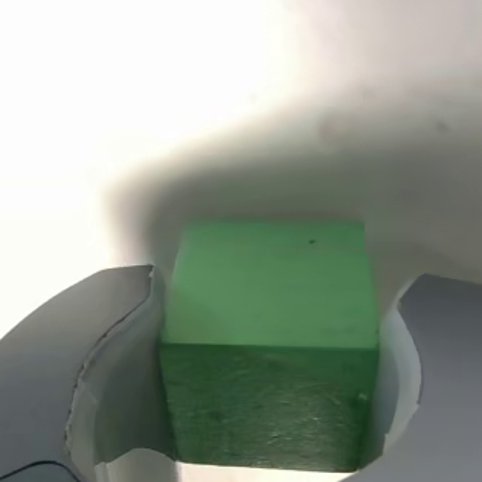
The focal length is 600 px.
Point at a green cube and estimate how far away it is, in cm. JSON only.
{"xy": [269, 350], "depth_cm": 10.3}
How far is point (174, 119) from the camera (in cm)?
12.8
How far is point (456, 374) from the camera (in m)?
0.08
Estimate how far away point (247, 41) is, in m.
0.12
